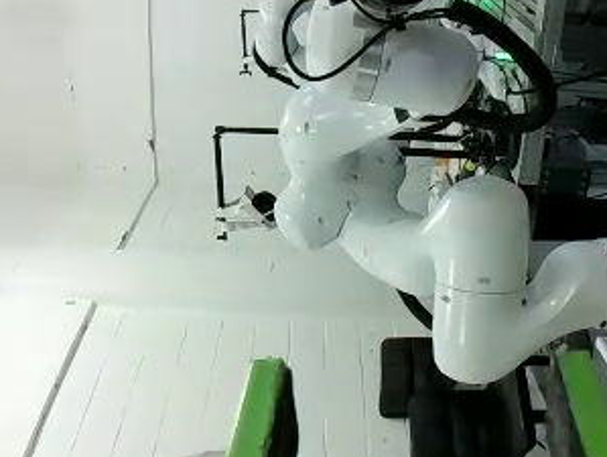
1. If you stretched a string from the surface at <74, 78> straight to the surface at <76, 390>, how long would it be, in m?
roughly 2.01 metres
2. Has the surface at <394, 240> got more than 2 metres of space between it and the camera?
No.
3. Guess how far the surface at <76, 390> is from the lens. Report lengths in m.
Somewhere near 2.93 metres.
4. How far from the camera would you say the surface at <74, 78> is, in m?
It's roughly 4.14 metres from the lens.
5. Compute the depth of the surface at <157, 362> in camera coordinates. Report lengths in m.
3.14 metres or so.
